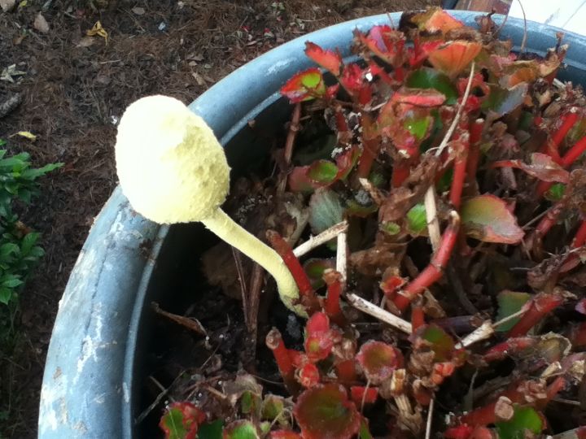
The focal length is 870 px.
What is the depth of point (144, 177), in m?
0.29
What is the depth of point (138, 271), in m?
0.36
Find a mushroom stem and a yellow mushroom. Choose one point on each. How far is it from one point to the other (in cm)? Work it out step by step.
Mushroom stem: at (255, 254), depth ~ 34.7 cm
Yellow mushroom: at (185, 178), depth ~ 29.2 cm
Gap in the image plane ~ 3.5 cm
Depth gap = 34.7 - 29.2 = 5.5 cm
Distance = sqrt(gap in the image plane**2 + depth gap**2) = sqrt(3.5**2 + 5.5**2) = 6.5 cm
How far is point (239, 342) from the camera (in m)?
0.40
